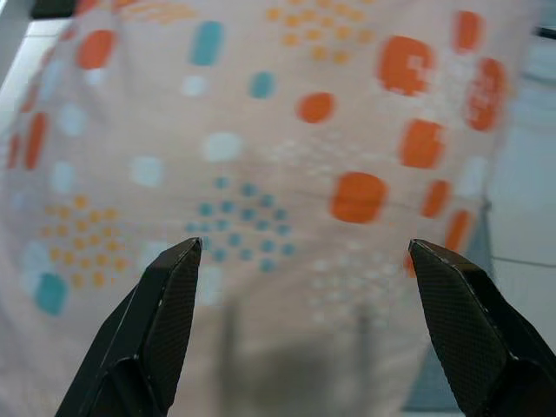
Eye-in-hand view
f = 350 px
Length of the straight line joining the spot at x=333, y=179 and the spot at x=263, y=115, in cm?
About 5.7 cm
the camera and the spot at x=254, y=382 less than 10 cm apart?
No
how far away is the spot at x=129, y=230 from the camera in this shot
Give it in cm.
About 21.6 cm
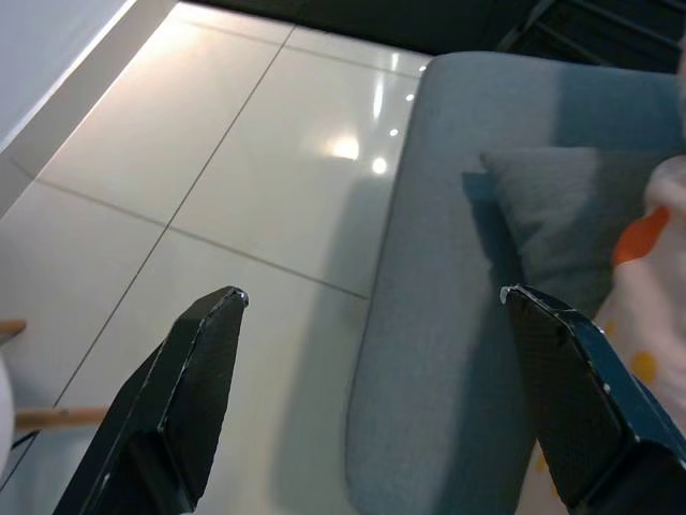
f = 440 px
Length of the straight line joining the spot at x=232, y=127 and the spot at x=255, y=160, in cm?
About 12.1 cm
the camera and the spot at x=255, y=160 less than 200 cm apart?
Yes
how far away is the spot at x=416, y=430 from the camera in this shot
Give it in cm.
About 38.3 cm
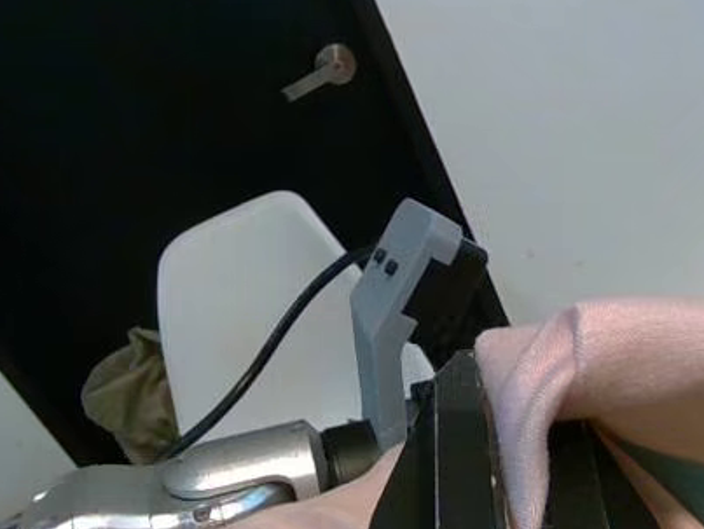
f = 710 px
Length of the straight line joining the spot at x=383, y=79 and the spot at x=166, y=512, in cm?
About 92.4 cm
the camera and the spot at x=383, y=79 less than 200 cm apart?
Yes
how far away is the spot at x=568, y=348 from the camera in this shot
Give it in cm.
About 7.3 cm
